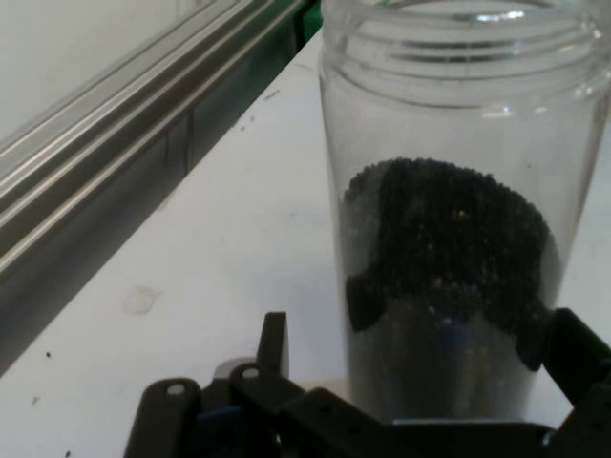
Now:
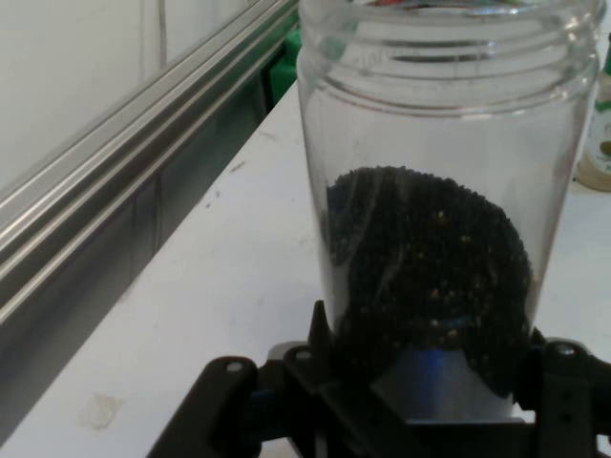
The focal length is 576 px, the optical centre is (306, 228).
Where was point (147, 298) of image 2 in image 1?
[184, 207]
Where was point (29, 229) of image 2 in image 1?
[70, 146]
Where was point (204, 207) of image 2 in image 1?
[239, 130]
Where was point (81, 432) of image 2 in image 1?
[123, 317]
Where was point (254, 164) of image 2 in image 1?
[288, 93]
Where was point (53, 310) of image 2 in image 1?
[89, 234]
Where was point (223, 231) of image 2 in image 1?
[257, 152]
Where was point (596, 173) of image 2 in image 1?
out of view
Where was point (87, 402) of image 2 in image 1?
[129, 292]
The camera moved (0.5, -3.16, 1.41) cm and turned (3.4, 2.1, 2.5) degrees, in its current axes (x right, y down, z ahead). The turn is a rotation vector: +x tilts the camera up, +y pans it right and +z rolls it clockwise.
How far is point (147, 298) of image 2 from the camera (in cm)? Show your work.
Same point in image 1: (184, 207)
Lens distortion: small
With the camera's turn undone = (184, 207) rotated by (-3.4, -2.1, -2.5) degrees = (162, 247)
Shift in y = 247 - 298 = -51 px
Pixels from centre = 247 - 228 = 19 px
Depth = (focal length · move down - pixels from centre · move ahead) / shift = (576 · (-3.16) - 19 · 1.41) / (-51) = (-1820.16 - 26.79) / (-51) = -1846.95 / (-51) = 36.2 cm
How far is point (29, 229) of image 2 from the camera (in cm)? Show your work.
Same point in image 1: (70, 146)
Lens distortion: small
With the camera's turn undone = (70, 146) rotated by (-3.4, -2.1, -2.5) degrees = (44, 190)
Shift in y = 190 - 229 = -39 px
Pixels from centre = 190 - 228 = -38 px
Depth = (focal length · move down - pixels from centre · move ahead) / shift = (576 · (-3.16) - (-38) · 1.41) / (-39) = (-1820.16 - (-53.58)) / (-39) = -1766.58 / (-39) = 45.3 cm
